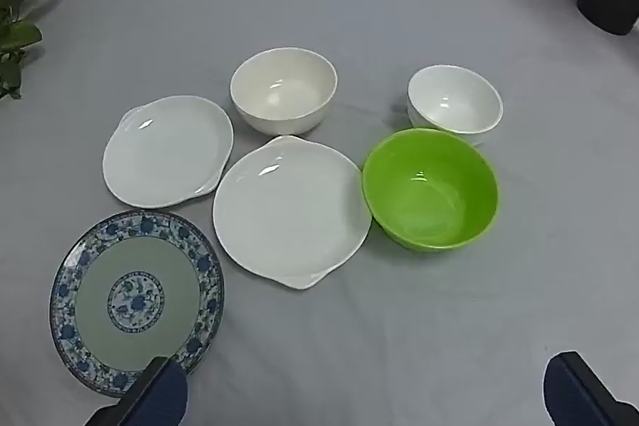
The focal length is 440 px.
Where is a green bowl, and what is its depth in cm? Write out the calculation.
Location: (427, 185)
Endpoints: (363, 189), (497, 189)
Apparent size = 497 - 363 = 134 px
Real size ≈ 12.9 cm
Depth = focal length · real size / apparent size = 440 · 12.9 / 134 = 42.4 cm
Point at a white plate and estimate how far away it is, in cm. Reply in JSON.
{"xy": [289, 214], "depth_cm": 41.4}
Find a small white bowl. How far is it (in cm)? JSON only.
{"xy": [284, 88], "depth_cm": 49.2}
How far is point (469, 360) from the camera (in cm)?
36.7
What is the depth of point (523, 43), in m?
0.57
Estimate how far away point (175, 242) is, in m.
0.39
